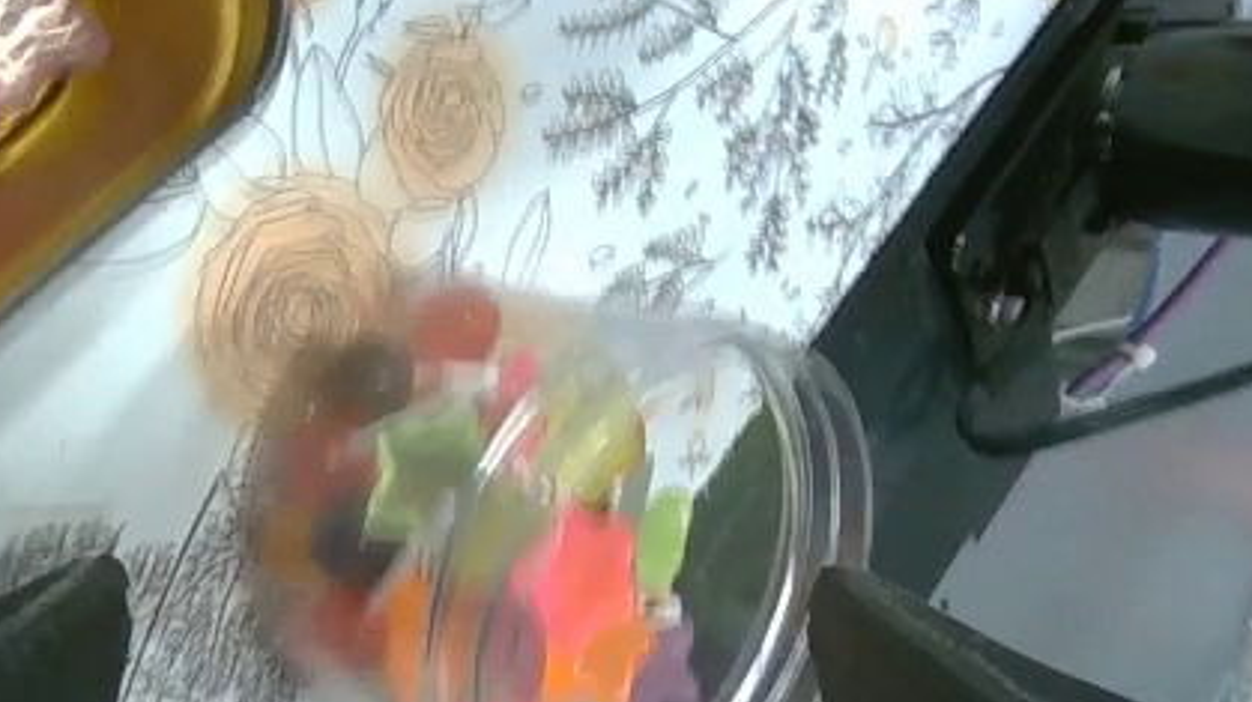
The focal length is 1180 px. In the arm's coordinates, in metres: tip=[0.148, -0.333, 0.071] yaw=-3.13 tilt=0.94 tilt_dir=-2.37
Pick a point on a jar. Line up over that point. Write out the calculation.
Jar: at (545, 521)
Going straight down, the gripper lands at: (258, 504)
Gap right in the image: about 0.022 m
Gap up in the image: about 0.003 m
Image right, in the arm's axes = (cos(yaw), sin(yaw)) = (cos(-3.13), sin(-3.13)) = (-1.000, -0.012)
Image up, in the arm's axes = (-sin(yaw), cos(yaw)) = (0.012, -1.000)
Move = gap right * image right + gap up * image up = 0.022 * (-1.000, -0.012) + 0.003 * (0.012, -1.000) = (-0.022, -0.003) m
Goal = tip + move = (0.148, -0.333) + (-0.022, -0.003) = (0.126, -0.336) m
Length of the move = sqrt((-0.022)^2 + (-0.003)^2) = 0.022 m
Lined up before the move (within 0.02 m)? 0.022 >= 0.02, so no
